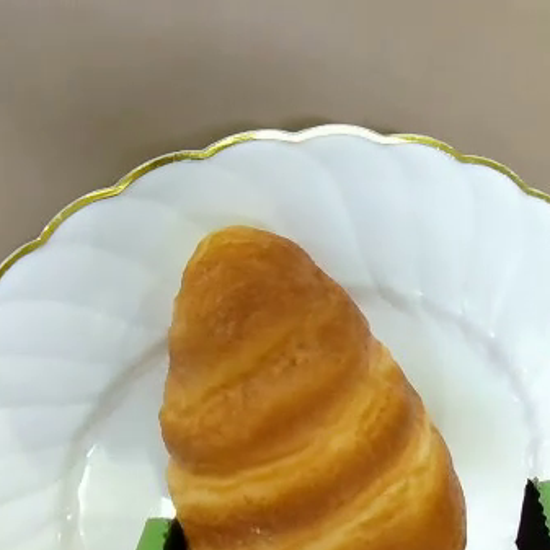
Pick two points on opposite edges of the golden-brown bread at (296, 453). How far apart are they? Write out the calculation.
Actual size ≈ 6.1 cm
Endpoints: (170, 492), (425, 414)
Apparent size = √((425 - 170)² + (492 - 414)²) = 267 px
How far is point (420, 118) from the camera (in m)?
0.140
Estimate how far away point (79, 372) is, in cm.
13.8
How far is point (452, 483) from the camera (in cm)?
13.6
